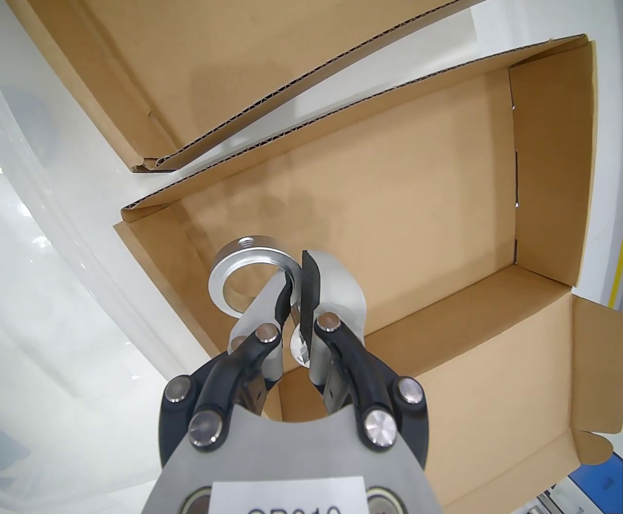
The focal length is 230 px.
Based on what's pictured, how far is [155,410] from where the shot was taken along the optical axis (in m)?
0.242

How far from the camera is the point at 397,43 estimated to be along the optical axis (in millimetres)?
157

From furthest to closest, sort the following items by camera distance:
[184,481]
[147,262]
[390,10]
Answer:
[390,10]
[147,262]
[184,481]

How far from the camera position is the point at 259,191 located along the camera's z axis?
0.589ft

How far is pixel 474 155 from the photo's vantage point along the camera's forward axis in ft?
0.650

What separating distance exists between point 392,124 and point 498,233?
0.162 meters

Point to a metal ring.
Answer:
(253, 250)

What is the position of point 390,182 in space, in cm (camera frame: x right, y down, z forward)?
(7.3, -5.9, 19.5)

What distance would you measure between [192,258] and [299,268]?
9.6cm

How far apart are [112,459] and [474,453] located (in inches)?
16.64

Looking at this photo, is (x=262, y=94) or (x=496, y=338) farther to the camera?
(x=496, y=338)

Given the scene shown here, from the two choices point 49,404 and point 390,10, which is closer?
point 390,10

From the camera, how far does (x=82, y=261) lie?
0.592 ft

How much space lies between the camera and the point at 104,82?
10.7 centimetres

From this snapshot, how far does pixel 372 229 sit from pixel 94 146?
0.714 ft

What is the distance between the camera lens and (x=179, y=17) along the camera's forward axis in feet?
0.442

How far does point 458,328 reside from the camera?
0.215m

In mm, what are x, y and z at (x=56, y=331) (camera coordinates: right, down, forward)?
(-216, 68, 196)
